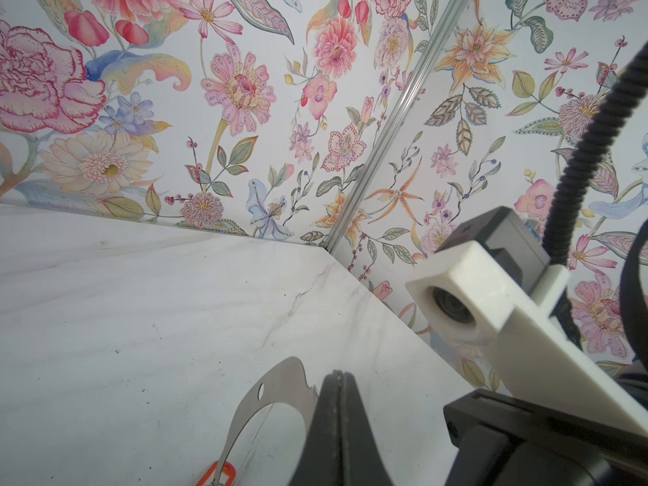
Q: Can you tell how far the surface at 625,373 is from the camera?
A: around 132 millimetres
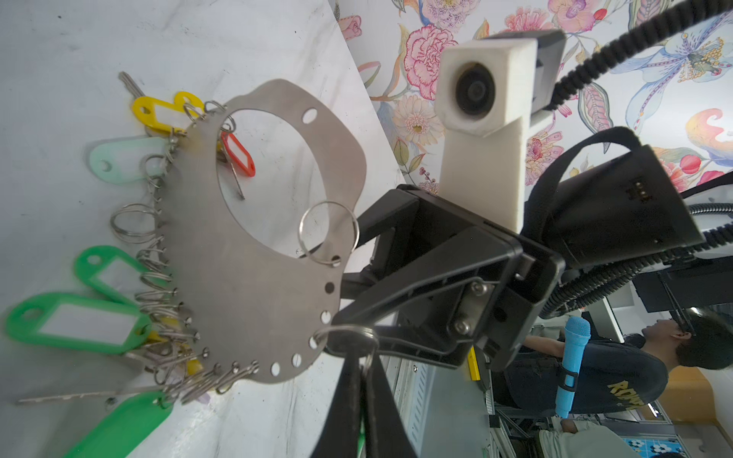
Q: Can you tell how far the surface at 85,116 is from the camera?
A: around 149 millimetres
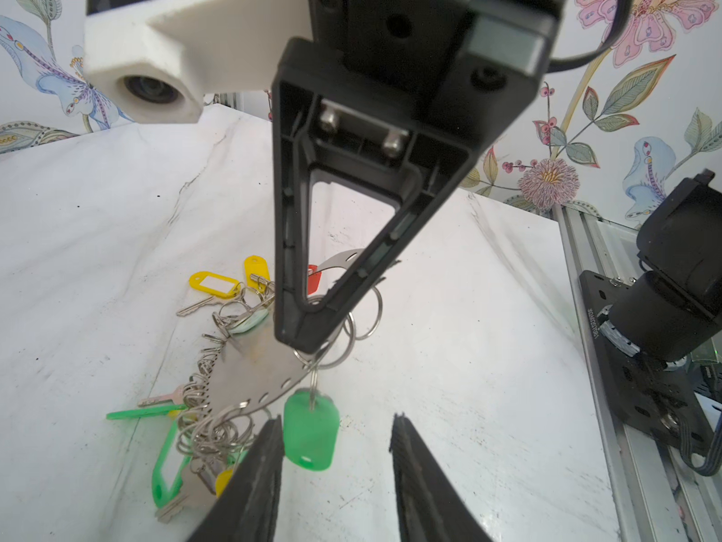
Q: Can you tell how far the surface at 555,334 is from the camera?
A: around 320 millimetres
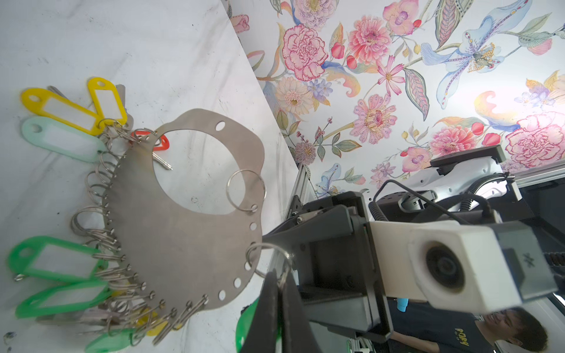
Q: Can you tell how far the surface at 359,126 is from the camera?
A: around 674 millimetres
